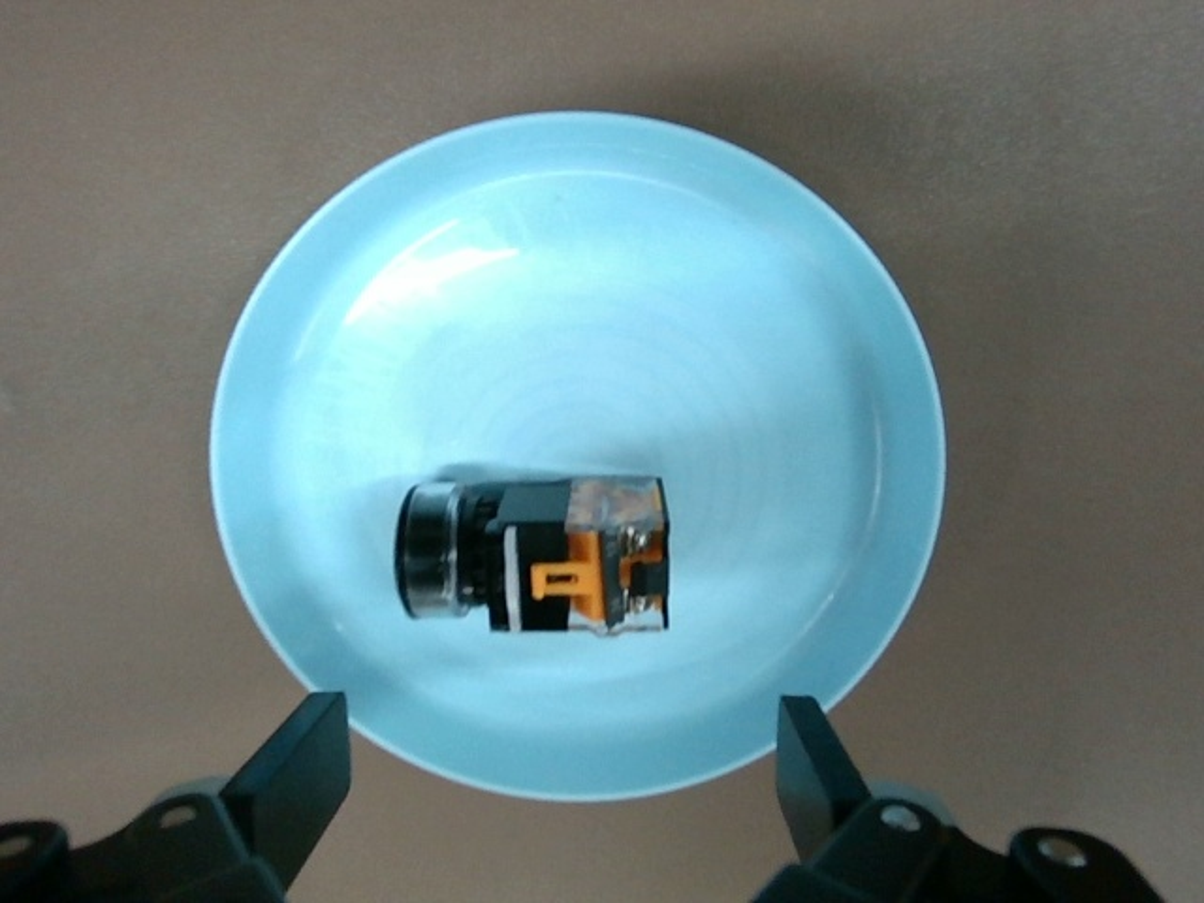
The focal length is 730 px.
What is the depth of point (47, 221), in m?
0.181
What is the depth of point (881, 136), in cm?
17.7
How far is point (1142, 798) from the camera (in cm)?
24.1
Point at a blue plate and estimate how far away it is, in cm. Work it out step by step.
Position in the image: (550, 292)
Edges: (211, 456), (943, 456)
Size in pixels = 943 - 211 = 732 px
True size ≈ 18.3 cm
Depth = focal length · true size / size in pixels = 730 · 18.3 / 732 = 18.2 cm
